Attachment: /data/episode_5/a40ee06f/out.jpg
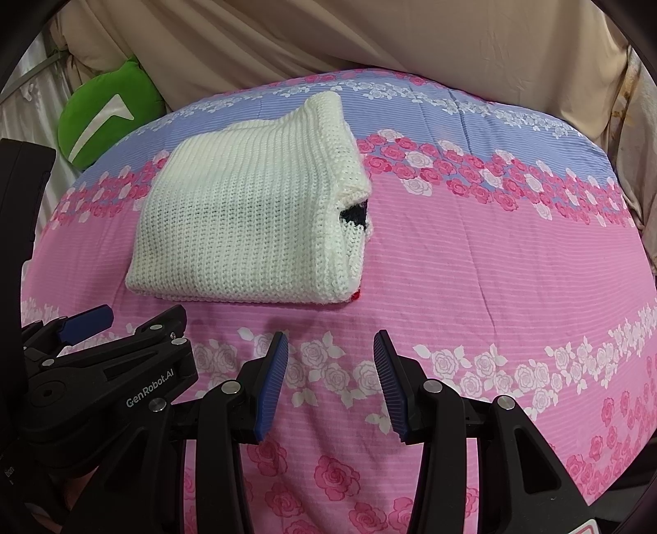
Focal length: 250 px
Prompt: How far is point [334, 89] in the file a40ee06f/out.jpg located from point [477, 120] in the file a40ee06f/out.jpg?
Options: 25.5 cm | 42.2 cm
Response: 25.5 cm

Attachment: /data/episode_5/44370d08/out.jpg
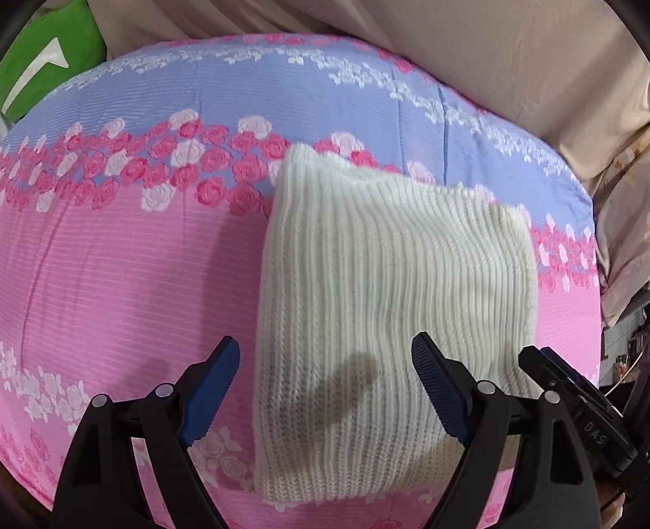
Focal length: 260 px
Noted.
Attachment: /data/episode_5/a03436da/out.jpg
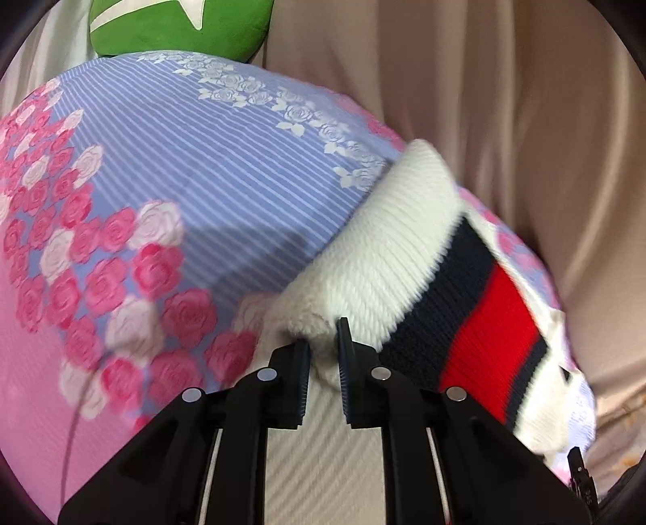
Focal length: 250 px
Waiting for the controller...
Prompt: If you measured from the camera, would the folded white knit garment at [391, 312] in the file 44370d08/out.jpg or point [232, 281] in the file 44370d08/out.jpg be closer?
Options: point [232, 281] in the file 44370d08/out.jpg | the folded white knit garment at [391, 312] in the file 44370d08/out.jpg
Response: the folded white knit garment at [391, 312] in the file 44370d08/out.jpg

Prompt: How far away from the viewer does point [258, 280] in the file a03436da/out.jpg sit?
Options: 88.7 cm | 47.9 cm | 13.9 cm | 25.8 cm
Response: 13.9 cm

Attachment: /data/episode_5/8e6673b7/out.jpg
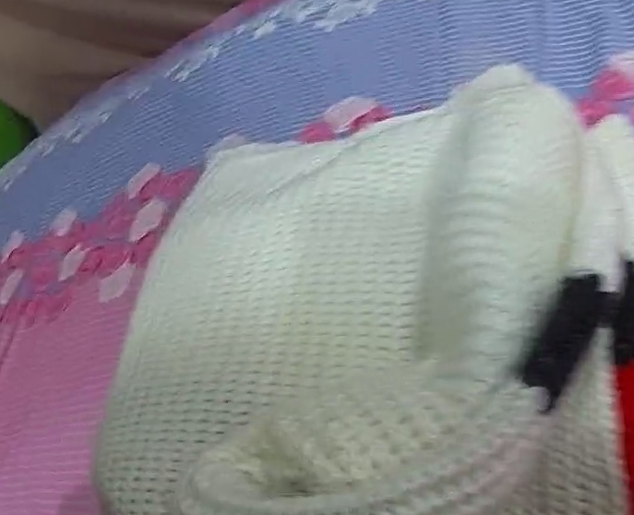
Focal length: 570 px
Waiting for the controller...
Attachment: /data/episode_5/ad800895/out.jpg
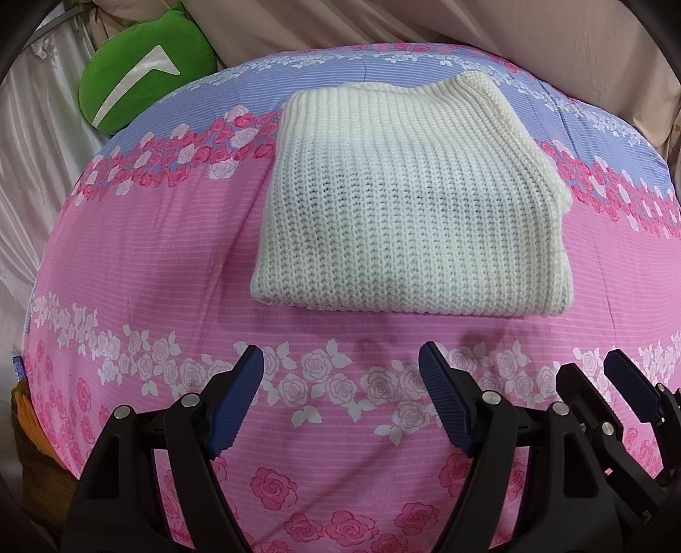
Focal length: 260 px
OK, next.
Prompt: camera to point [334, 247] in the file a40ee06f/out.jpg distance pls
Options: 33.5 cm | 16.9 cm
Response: 16.9 cm

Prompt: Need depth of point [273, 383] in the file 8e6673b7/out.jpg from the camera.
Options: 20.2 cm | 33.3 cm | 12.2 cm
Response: 20.2 cm

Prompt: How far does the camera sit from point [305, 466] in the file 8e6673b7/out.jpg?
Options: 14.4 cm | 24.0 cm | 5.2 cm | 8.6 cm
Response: 14.4 cm

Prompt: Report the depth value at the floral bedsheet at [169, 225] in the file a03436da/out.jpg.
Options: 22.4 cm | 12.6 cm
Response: 12.6 cm

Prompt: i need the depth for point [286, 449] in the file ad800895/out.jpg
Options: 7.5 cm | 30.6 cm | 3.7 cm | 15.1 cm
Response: 15.1 cm

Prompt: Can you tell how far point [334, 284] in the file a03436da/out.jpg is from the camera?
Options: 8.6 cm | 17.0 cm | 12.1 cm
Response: 12.1 cm

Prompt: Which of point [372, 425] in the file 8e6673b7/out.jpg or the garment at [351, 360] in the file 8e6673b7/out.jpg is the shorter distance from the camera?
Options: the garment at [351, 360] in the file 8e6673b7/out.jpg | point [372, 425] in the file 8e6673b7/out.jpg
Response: point [372, 425] in the file 8e6673b7/out.jpg

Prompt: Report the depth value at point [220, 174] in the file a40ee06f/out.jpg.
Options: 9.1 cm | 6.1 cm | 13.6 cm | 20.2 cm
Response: 20.2 cm

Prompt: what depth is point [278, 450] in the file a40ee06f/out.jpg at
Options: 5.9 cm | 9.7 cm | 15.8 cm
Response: 15.8 cm

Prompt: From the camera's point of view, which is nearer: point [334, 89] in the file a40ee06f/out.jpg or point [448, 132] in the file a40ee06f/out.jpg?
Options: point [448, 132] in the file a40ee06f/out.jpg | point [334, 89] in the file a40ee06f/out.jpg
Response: point [448, 132] in the file a40ee06f/out.jpg

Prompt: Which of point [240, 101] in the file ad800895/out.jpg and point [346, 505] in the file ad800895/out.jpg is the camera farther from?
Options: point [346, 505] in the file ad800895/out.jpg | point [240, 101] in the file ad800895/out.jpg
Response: point [240, 101] in the file ad800895/out.jpg

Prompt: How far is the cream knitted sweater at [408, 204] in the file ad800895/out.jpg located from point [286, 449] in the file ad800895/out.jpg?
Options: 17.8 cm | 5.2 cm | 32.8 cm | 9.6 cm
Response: 17.8 cm

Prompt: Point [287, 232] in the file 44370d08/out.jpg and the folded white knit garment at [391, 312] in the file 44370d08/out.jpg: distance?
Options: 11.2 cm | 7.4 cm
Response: 7.4 cm

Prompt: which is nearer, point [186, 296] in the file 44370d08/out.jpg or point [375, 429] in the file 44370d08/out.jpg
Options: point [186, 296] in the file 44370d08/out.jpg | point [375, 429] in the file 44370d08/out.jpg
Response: point [375, 429] in the file 44370d08/out.jpg

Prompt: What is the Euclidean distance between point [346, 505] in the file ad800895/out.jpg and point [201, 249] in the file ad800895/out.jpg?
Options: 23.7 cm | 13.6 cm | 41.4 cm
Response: 23.7 cm

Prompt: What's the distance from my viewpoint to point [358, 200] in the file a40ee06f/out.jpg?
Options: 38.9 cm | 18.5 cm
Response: 18.5 cm

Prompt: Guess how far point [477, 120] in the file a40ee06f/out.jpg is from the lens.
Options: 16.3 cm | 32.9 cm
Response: 32.9 cm

